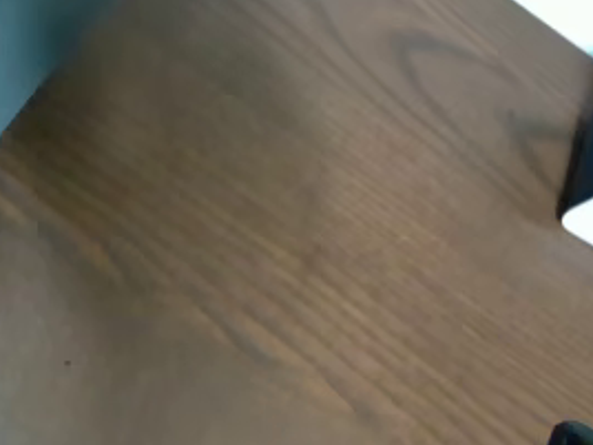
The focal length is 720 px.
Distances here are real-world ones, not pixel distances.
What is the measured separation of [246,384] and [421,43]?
0.283 m

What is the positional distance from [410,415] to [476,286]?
104mm

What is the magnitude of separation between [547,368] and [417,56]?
237 millimetres

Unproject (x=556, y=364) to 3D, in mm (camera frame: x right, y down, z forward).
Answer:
(178, 99, 535)

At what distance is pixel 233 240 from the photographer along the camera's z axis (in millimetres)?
439

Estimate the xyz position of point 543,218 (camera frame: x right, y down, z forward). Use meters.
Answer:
(0.177, -0.003, 0.560)

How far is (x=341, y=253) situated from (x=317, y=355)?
6.8 centimetres

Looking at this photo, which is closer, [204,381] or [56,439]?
[56,439]

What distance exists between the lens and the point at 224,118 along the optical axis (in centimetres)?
45.4

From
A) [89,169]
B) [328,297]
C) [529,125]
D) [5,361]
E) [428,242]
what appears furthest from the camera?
[529,125]

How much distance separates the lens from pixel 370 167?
0.498 m

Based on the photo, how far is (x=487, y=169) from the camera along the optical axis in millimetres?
546

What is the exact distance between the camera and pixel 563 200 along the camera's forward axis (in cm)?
57.4

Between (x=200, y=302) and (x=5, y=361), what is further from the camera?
(x=200, y=302)

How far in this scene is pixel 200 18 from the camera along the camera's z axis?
461 mm

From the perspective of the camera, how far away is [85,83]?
0.415 metres

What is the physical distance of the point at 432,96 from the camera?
53.8cm

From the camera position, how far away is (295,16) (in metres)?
0.497

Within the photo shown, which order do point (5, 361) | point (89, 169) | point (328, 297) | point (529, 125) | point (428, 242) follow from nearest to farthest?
1. point (5, 361)
2. point (89, 169)
3. point (328, 297)
4. point (428, 242)
5. point (529, 125)

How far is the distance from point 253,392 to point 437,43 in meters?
0.294

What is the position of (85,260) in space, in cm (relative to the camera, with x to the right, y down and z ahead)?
(-11.9, 2.1, 39.3)

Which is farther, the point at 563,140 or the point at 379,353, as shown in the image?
the point at 563,140

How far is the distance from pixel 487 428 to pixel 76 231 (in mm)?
297
